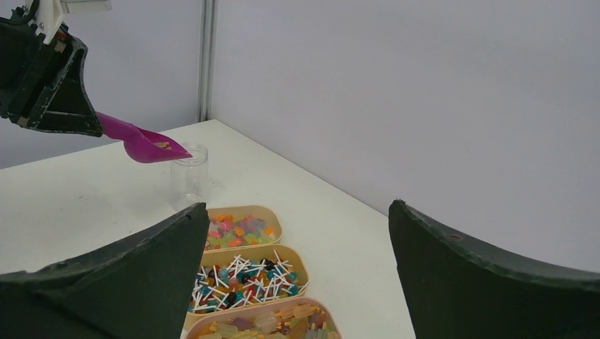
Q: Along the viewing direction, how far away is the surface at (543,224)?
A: about 20.9 inches
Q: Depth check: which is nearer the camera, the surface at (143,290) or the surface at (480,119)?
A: the surface at (143,290)
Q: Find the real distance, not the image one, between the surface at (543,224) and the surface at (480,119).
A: about 8.4 inches
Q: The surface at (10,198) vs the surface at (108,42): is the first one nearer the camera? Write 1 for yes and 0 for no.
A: 1
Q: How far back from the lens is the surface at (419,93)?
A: about 23.1 inches
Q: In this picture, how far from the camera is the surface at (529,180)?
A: about 20.6 inches
